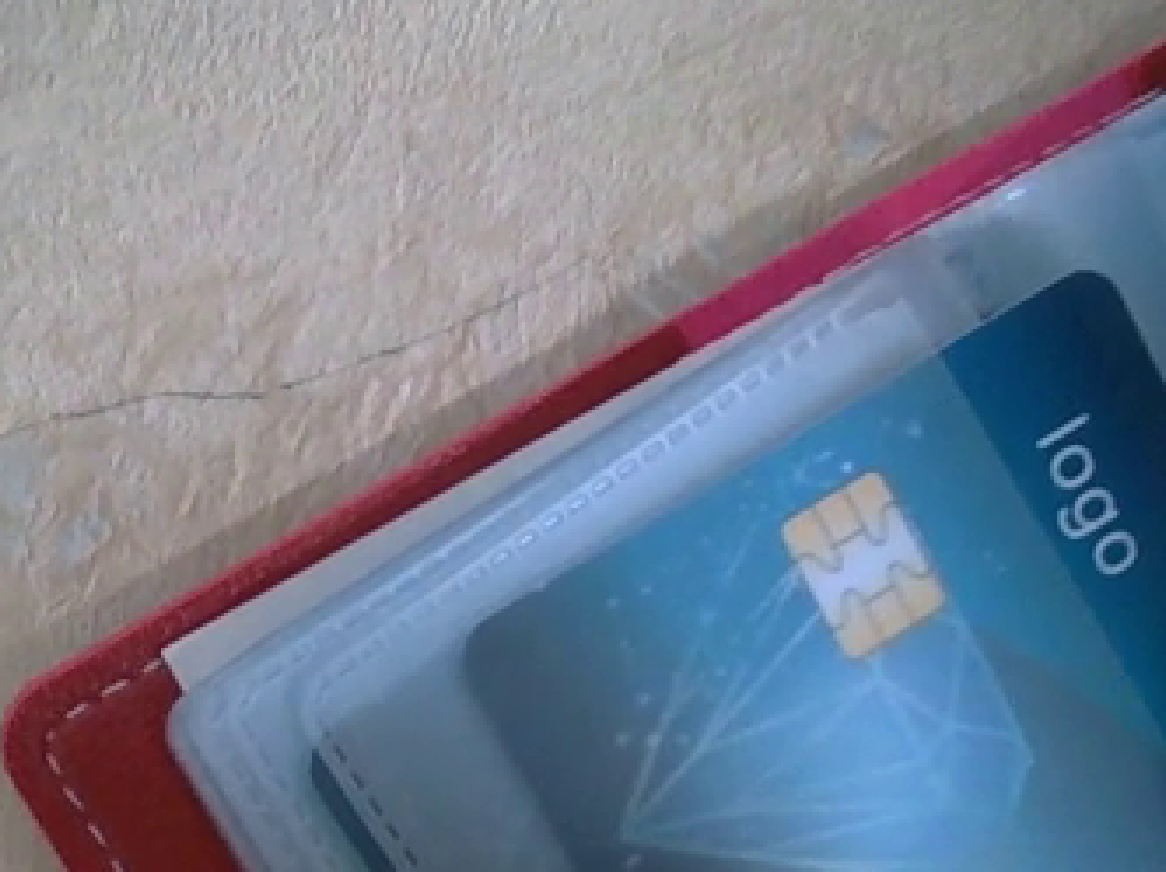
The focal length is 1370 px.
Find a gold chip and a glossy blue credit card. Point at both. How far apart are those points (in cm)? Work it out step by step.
Gold chip: pixel (866, 558), depth ≈ 9.5 cm
Glossy blue credit card: pixel (838, 796), depth ≈ 9.6 cm
Gap across the image ≈ 1.7 cm
Depth gap = 9.6 − 9.5 = 0.1 cm
Distance = √(gap across the image² + depth gap²) = √(1.7² + 0.1²) = 1.7 cm
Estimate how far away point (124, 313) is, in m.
0.10
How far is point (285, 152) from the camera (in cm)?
10.0
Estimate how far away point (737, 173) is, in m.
0.11
